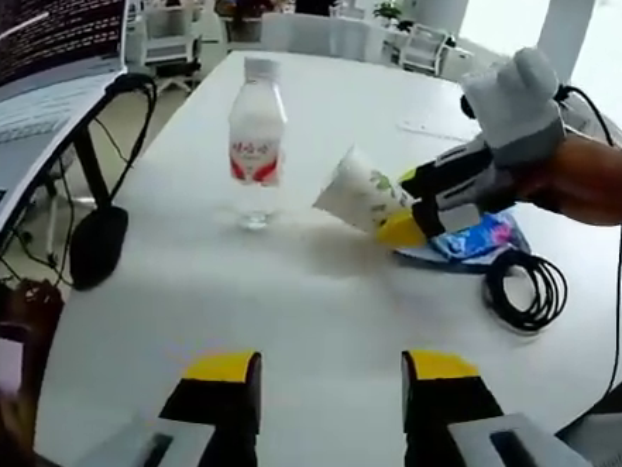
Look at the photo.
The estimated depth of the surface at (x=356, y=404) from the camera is 19.9 centimeters.
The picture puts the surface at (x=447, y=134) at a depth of 58.3 centimeters.
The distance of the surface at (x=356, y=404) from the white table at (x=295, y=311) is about 9.5 centimeters.
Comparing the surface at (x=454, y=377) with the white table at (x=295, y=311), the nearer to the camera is the surface at (x=454, y=377).
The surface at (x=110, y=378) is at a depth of 18.0 centimeters.
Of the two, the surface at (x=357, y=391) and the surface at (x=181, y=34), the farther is the surface at (x=181, y=34).
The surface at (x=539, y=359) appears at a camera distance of 22.6 centimeters.
